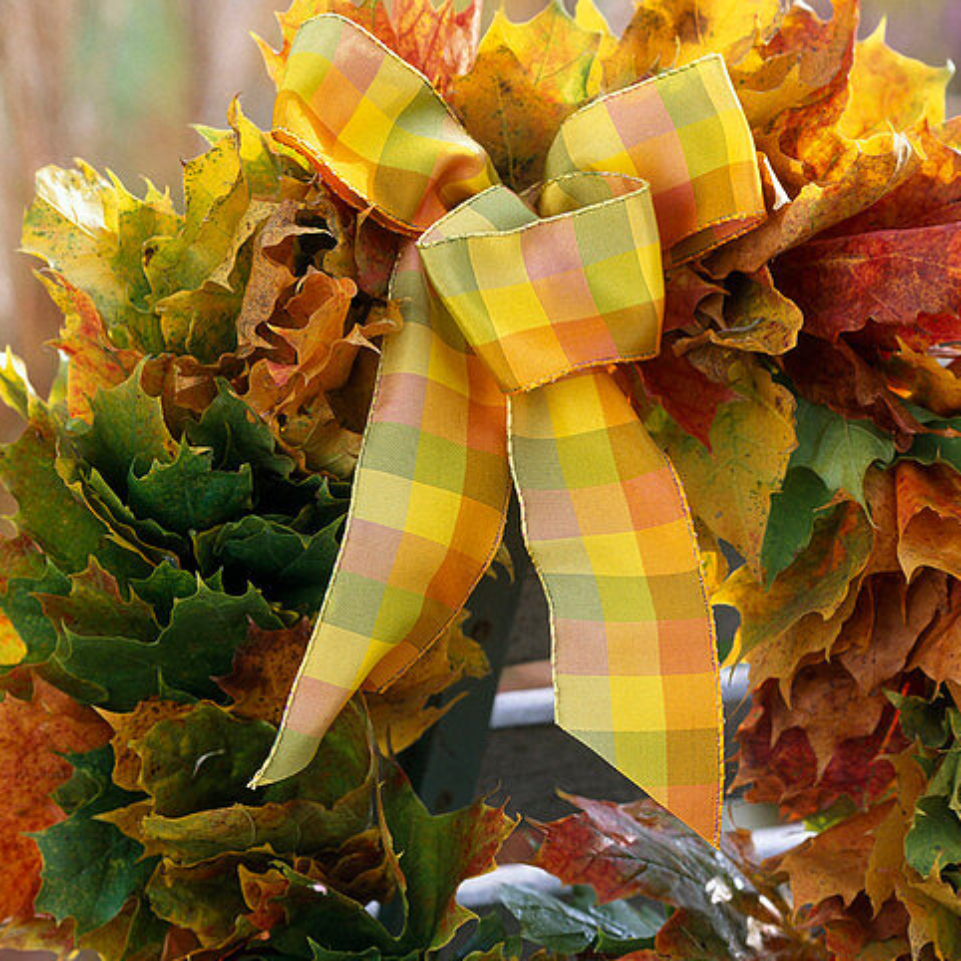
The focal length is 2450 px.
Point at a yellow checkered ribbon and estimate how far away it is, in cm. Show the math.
Location: (521, 395)
Edges: (409, 66), (569, 730)
Apparent size = sqrt((569 - 409)^2 + (730 - 66)^2) = 683 px
Real size ≈ 18.8 cm
Distance = focal length * real size / apparent size = 2450 * 18.8 / 683 = 67.4 cm
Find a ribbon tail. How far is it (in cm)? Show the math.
Location: (405, 521)
Edges: (300, 770), (415, 252)
Apparent size = sqrt((415 - 300)^2 + (770 - 252)^2) = 531 px
Real size ≈ 14.6 cm
Distance = focal length * real size / apparent size = 2450 * 14.6 / 531 = 67.4 cm
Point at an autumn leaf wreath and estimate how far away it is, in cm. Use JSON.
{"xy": [822, 505], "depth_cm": 70.1}
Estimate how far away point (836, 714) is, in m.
0.727
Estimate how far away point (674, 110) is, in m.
0.659
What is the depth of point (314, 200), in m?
0.689
